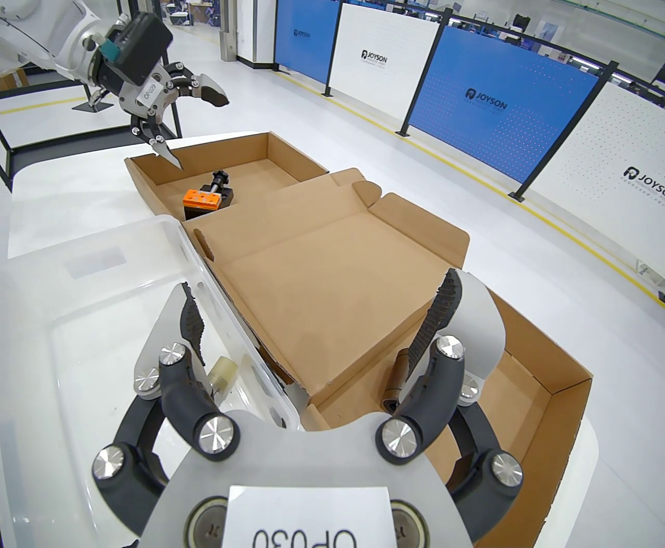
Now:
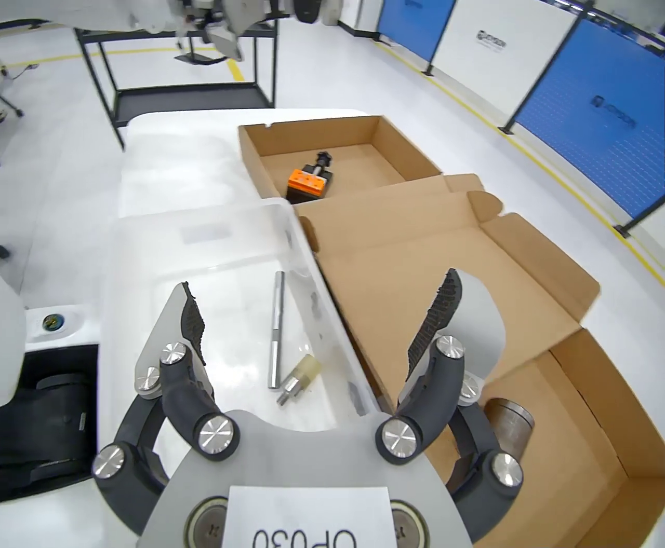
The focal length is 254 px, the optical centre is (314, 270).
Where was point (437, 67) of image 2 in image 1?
[333, 88]
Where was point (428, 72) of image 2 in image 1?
[327, 94]
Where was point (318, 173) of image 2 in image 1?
[215, 190]
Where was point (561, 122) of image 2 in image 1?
[445, 119]
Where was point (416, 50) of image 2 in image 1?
[313, 75]
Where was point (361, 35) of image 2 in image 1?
[260, 67]
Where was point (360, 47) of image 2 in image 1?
[262, 78]
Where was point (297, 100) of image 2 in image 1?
[206, 133]
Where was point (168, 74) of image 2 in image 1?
[65, 125]
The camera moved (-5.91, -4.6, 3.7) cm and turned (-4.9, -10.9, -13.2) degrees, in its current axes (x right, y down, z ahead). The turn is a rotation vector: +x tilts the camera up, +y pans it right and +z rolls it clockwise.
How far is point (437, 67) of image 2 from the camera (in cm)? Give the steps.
Same point in image 1: (333, 88)
Lens distortion: too large to triangulate
Depth by eye ≈ 298.7 cm
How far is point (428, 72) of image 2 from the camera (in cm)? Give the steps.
Same point in image 1: (327, 94)
Lens distortion: too large to triangulate
Depth by eye ≈ 307.9 cm
